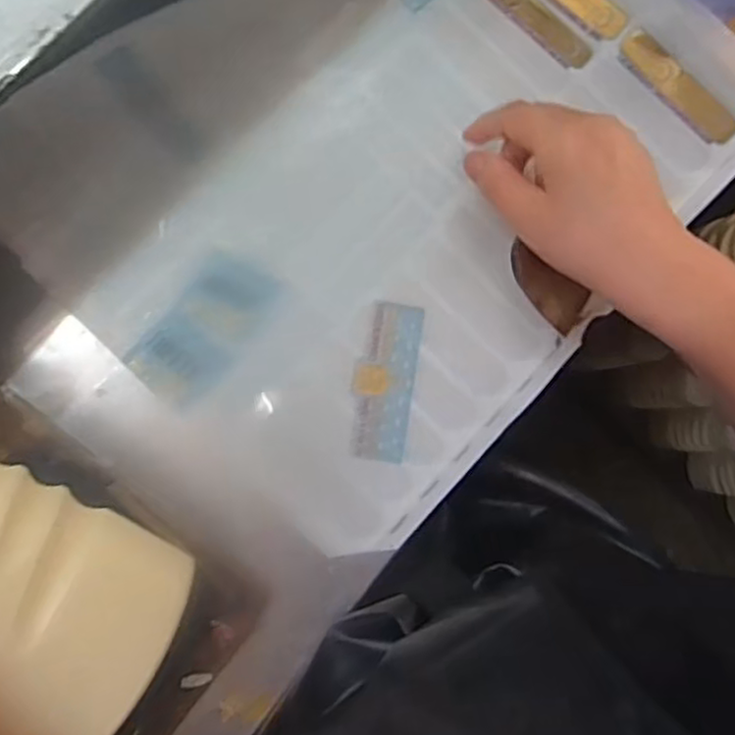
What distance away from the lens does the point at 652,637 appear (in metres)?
0.27

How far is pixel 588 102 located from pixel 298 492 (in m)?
0.31

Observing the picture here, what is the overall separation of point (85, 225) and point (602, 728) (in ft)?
1.17

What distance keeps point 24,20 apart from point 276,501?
10.59 inches

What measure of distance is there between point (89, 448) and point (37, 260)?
0.11 metres

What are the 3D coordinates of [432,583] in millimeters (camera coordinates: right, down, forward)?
(36, 121, 393)

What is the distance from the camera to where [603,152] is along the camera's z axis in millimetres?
347

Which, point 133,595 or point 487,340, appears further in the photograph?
point 487,340

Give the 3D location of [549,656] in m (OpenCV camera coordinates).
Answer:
(0.073, 0.116, 0.280)

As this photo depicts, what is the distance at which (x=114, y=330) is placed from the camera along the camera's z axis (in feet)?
1.34

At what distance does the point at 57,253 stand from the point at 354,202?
177 millimetres

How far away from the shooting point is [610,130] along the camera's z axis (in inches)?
13.79

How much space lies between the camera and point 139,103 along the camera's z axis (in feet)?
1.27

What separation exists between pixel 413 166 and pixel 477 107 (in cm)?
5.9

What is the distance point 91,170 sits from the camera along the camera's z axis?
1.294ft

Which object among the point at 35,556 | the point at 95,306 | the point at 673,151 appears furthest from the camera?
the point at 673,151

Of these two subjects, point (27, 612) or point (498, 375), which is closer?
point (27, 612)

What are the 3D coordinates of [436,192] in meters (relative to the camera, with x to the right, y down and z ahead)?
(0.043, -0.110, 0.432)

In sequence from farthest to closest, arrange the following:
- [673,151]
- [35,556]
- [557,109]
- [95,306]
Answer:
1. [673,151]
2. [95,306]
3. [557,109]
4. [35,556]

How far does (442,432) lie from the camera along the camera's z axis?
0.42 meters

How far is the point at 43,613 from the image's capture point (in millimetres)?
271

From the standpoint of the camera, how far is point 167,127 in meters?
0.40
